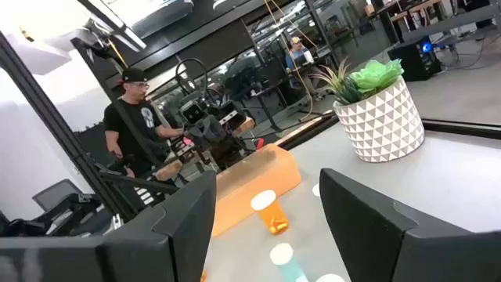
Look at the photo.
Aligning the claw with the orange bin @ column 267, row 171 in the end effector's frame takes 0.026 metres right and 0.195 metres down.
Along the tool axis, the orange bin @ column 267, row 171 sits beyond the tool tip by 0.378 metres.
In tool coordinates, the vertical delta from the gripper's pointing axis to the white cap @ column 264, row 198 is 0.189 metres down.
